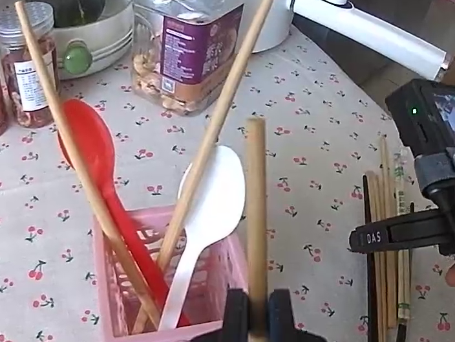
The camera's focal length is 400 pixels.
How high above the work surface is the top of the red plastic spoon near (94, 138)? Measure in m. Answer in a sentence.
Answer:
The top of the red plastic spoon near (94, 138) is 0.150 metres above the work surface.
